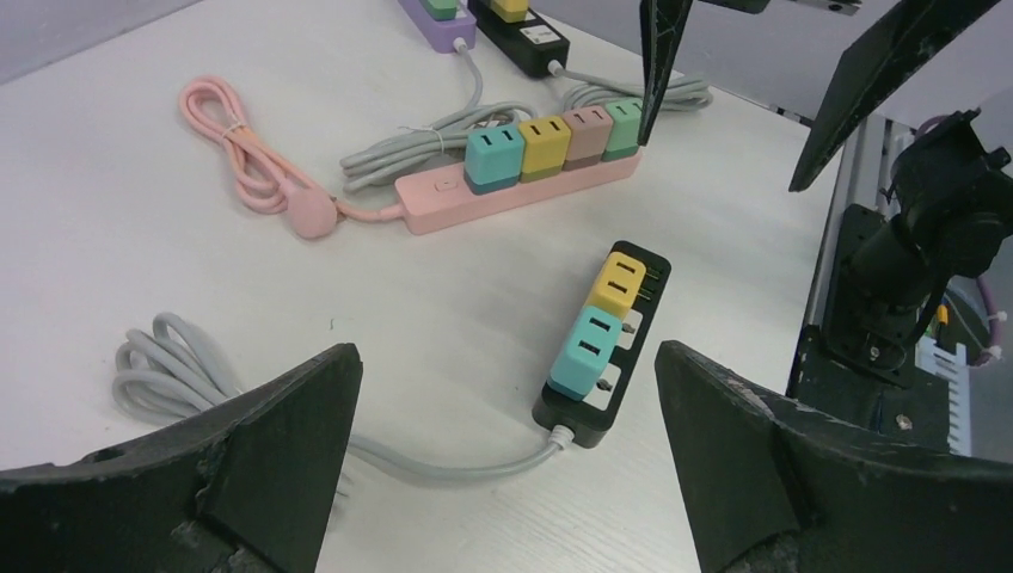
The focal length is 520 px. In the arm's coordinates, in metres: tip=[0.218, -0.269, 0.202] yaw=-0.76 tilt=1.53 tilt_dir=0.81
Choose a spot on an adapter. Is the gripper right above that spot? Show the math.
Adapter: at (585, 414)
Spot straight below the gripper: (477, 518)
Gap right in the picture ≈ 0.063 m
Gap up in the picture ≈ 0.054 m
Picture right, in the arm's axes = (cos(yaw), sin(yaw)) = (cos(-0.76), sin(-0.76)) = (0.725, -0.689)
Picture up, in the arm's axes = (-sin(yaw), cos(yaw)) = (0.689, 0.725)
Move = gap right · picture right + gap up · picture up = 0.063 · (0.725, -0.689) + 0.054 · (0.689, 0.725) = (0.083, -0.004) m
Goal = tip + move = (0.218, -0.269) + (0.083, -0.004) = (0.301, -0.273) m
Distance to move = √(0.083² + (-0.004)²) = 0.083 m
Lined up (within 0.02 m)? 0.083 ≥ 0.02, so no
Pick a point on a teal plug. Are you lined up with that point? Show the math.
Teal plug: at (582, 361)
Spot straight below the gripper: (477, 518)
Gap right in the picture ≈ 0.052 m
Gap up in the picture ≈ 0.066 m
Picture right, in the arm's axes = (cos(yaw), sin(yaw)) = (cos(-0.76), sin(-0.76)) = (0.725, -0.689)
Picture up, in the arm's axes = (-sin(yaw), cos(yaw)) = (0.689, 0.725)
Move = gap right · picture right + gap up · picture up = 0.052 · (0.725, -0.689) + 0.066 · (0.689, 0.725) = (0.083, 0.012) m
Goal = tip + move = (0.218, -0.269) + (0.083, 0.012) = (0.301, -0.257) m
Distance to move = √(0.083² + 0.012²) = 0.084 m
Lined up (within 0.02 m)? 0.084 ≥ 0.02, so no
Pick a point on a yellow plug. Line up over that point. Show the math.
Yellow plug: at (620, 277)
Spot straight below the gripper: (477, 518)
Gap right in the picture ≈ 0.082 m
Gap up in the picture ≈ 0.126 m
Picture right, in the arm's axes = (cos(yaw), sin(yaw)) = (cos(-0.76), sin(-0.76)) = (0.725, -0.689)
Picture up, in the arm's axes = (-sin(yaw), cos(yaw)) = (0.689, 0.725)
Move = gap right · picture right + gap up · picture up = 0.082 · (0.725, -0.689) + 0.126 · (0.689, 0.725) = (0.146, 0.035) m
Goal = tip + move = (0.218, -0.269) + (0.146, 0.035) = (0.364, -0.234) m
Distance to move = √(0.146² + 0.035²) = 0.150 m
Lined up already (within 0.02 m)? 0.150 ≥ 0.02, so no
